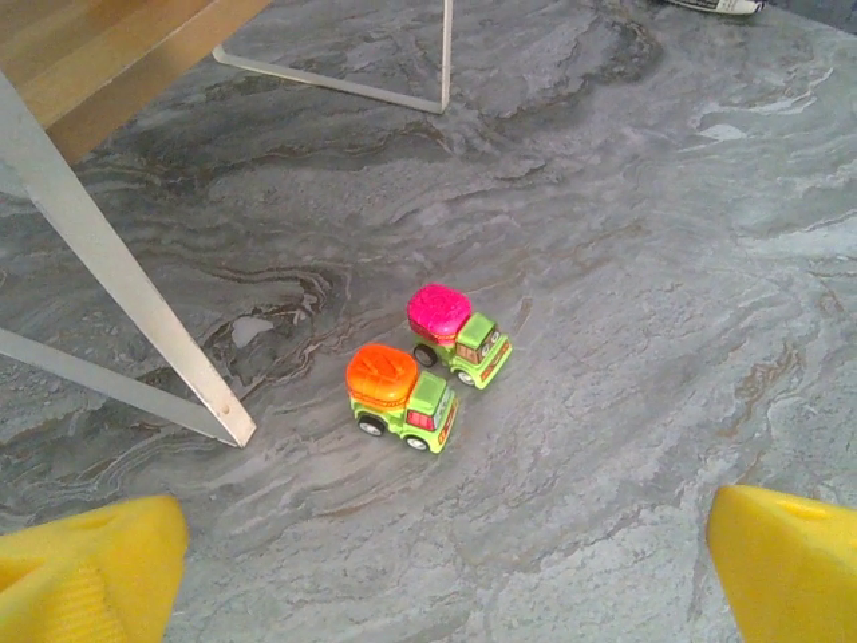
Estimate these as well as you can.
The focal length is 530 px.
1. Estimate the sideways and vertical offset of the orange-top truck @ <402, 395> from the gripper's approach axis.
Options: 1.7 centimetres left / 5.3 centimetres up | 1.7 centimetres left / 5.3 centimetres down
1.7 centimetres left / 5.3 centimetres down
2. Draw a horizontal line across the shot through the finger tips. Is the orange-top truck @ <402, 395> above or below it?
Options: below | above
above
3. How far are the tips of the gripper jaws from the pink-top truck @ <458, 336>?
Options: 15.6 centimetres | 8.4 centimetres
15.6 centimetres
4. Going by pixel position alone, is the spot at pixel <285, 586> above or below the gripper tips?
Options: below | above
below
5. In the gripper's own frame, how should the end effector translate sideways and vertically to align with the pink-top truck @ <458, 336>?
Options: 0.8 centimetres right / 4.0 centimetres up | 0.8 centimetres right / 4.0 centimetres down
0.8 centimetres right / 4.0 centimetres down
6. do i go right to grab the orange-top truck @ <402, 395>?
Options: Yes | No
No
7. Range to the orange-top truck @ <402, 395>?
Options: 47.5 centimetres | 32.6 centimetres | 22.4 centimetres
22.4 centimetres
